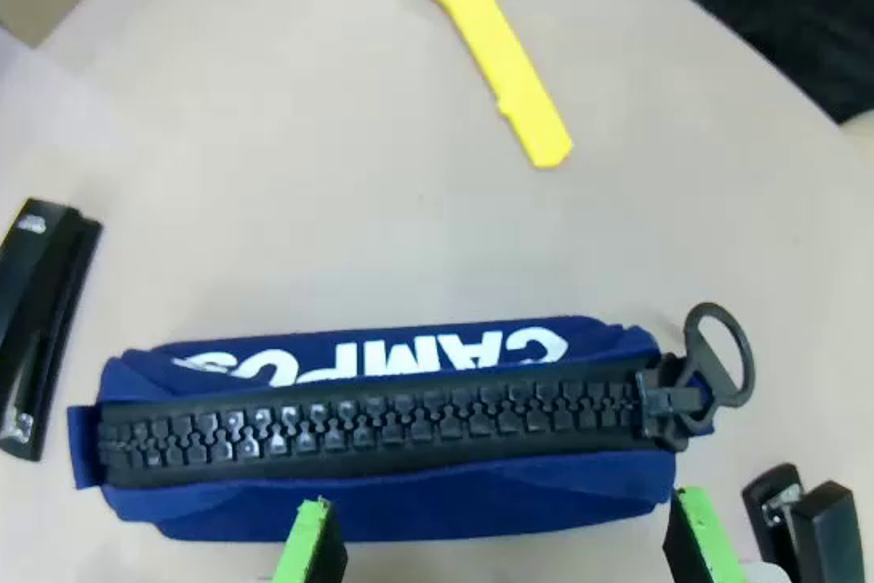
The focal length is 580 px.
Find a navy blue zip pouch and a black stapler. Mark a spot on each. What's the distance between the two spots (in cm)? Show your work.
Navy blue zip pouch: pixel (553, 422), depth ~ 18.7 cm
Black stapler: pixel (18, 324), depth ~ 19.2 cm
Offset across the image ~ 21.8 cm
Depth offset = 19.2 - 18.7 = 0.5 cm
Total distance = sqrt(offset across the image**2 + depth offset**2) = sqrt(21.8**2 + 0.5**2) = 21.8 cm
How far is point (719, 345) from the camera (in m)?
0.260
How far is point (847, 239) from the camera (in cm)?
27.9
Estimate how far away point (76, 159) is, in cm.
23.7
